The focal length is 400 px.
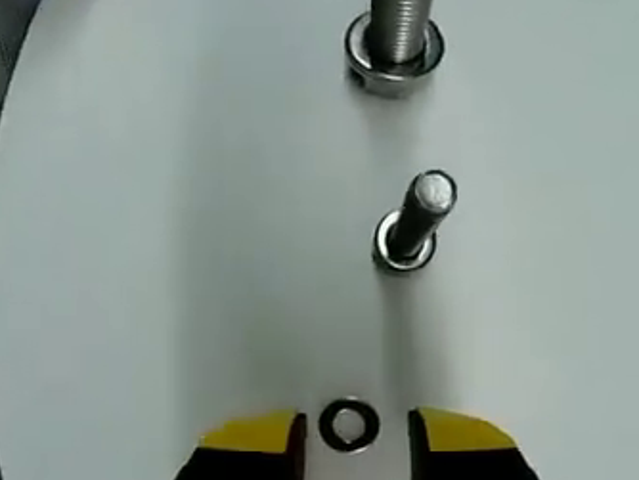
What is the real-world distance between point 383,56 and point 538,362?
0.121m

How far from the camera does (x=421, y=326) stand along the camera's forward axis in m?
0.129

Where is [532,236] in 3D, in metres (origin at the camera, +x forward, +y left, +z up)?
(0.131, -0.077, 0.001)

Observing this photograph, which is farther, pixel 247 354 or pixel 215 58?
pixel 215 58

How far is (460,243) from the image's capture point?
0.133 metres

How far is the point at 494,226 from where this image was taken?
133 millimetres

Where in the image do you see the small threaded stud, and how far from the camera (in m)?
[416,222], 0.090 m

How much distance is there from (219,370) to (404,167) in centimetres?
9.7

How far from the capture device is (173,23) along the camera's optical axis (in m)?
0.166

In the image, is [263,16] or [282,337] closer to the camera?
[282,337]

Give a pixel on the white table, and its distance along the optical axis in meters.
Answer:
[182,161], 0.149 meters

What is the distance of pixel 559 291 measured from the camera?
4.97 inches

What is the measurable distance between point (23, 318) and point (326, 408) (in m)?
0.137

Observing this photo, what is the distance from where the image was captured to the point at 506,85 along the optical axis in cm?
14.4

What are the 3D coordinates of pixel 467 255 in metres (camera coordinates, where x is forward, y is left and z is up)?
(0.132, -0.051, -0.005)

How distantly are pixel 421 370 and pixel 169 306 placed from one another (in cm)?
9.1

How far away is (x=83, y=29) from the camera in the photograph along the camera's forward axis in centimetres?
17.5

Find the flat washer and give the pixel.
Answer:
(349, 425)

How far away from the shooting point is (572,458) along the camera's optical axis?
0.369 feet

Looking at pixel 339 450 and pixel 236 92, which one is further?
pixel 236 92
